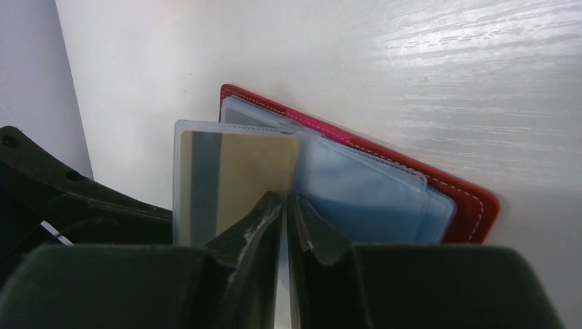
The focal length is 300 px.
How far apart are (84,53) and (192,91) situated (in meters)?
0.348

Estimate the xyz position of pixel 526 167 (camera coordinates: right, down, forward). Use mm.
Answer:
(73, 1, 90)

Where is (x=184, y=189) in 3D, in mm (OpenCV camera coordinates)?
(-49, 13, 141)

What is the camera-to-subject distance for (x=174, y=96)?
0.254 m

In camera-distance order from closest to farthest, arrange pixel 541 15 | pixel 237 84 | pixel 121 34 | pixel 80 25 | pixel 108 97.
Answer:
1. pixel 541 15
2. pixel 237 84
3. pixel 121 34
4. pixel 108 97
5. pixel 80 25

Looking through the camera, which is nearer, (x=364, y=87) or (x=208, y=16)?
(x=364, y=87)

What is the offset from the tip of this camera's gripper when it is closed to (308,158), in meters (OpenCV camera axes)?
(0.012, -0.021, -0.004)

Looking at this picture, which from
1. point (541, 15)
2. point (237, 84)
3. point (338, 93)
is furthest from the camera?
point (237, 84)

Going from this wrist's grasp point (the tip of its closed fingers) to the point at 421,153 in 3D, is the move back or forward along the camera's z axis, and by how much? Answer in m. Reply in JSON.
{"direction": "back", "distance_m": 0.037}

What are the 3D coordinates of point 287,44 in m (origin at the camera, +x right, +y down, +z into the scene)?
(0.000, -0.060, 0.150)

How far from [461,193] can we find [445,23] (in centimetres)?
5.8

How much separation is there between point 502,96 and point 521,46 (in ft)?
0.048

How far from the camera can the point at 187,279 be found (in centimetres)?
3.3

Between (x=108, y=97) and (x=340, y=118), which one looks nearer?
(x=340, y=118)

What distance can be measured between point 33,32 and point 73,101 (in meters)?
0.130

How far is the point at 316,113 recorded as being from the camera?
0.146 m

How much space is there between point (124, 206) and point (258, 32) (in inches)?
4.69

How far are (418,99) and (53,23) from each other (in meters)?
0.706

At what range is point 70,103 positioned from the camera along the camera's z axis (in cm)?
58.5

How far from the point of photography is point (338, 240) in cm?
8.4

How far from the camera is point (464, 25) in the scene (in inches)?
3.71

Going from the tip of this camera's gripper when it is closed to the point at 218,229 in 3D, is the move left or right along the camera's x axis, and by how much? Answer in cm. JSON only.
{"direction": "left", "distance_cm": 3.2}

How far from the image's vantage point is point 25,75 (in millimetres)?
534

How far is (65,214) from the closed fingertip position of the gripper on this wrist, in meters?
0.117

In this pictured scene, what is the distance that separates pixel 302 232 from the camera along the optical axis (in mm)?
92

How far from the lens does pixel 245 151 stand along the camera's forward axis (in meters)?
0.141

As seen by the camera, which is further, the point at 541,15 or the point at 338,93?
the point at 338,93
